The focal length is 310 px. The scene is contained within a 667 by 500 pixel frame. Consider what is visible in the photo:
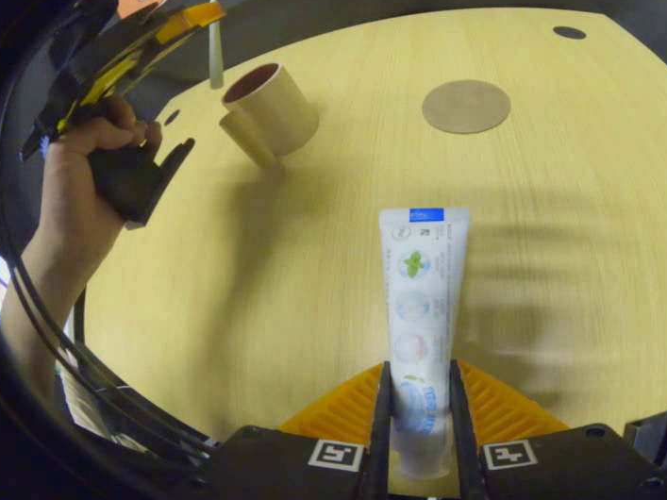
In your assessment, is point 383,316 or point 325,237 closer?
point 383,316

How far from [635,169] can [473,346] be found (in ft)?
0.731

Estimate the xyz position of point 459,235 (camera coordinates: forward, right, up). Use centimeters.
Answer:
(11.3, 5.0, 0.6)

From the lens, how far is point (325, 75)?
0.378 m

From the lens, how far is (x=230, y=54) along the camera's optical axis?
0.520m

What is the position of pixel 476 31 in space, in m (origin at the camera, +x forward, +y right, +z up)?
(0.298, 0.180, 0.367)

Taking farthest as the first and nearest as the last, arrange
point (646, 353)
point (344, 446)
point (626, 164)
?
point (626, 164)
point (646, 353)
point (344, 446)

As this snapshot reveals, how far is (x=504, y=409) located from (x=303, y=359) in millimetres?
171

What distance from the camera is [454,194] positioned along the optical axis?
0.731 ft

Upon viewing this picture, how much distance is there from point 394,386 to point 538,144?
24.3 cm

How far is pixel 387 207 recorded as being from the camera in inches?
9.68

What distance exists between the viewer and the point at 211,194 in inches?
14.54

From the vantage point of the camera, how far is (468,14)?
1.071 ft

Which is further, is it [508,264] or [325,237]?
[325,237]

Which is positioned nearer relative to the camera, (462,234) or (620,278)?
(462,234)

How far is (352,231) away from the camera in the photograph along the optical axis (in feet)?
0.826

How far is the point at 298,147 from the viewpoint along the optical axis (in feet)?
1.066

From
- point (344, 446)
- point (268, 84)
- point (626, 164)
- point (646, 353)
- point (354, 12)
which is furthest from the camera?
point (354, 12)

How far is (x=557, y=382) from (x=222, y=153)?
0.475 m

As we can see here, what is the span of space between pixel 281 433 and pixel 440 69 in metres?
0.402

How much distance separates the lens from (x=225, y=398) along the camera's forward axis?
0.834ft

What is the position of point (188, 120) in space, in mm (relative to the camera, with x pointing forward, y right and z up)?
(543, -336, 292)

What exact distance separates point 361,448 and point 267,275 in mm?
217
